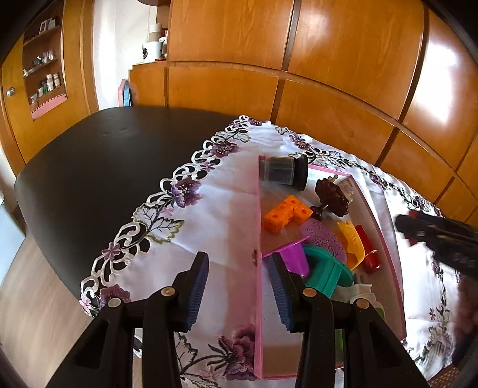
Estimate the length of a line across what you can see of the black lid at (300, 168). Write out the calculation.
Real size ≈ 5.5 cm
Endpoints: (299, 190), (302, 154)
Size in the image = sqrt((302 - 299)^2 + (190 - 154)^2) = 36 px
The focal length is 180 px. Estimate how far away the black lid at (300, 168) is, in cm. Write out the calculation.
Depth = focal length * real size / size in the image = 180 * 5.5 / 36 = 27.5 cm
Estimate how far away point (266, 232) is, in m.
0.224
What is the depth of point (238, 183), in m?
0.286
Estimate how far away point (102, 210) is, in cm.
22.5
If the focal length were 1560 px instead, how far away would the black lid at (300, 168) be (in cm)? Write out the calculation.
Depth = focal length * real size / size in the image = 1560 * 5.5 / 36 = 238.3 cm
